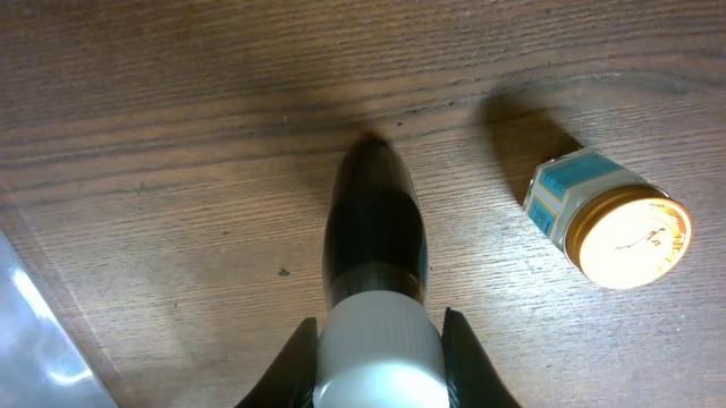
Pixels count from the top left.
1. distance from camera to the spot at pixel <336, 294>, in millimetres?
92 millimetres.
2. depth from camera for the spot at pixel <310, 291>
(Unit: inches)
8.0 inches.
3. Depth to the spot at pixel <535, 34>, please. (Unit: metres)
0.148 metres.
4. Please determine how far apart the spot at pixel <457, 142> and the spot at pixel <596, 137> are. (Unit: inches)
2.5 inches.
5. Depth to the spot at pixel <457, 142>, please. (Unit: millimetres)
166 millimetres.
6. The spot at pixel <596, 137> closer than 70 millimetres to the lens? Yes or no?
No.
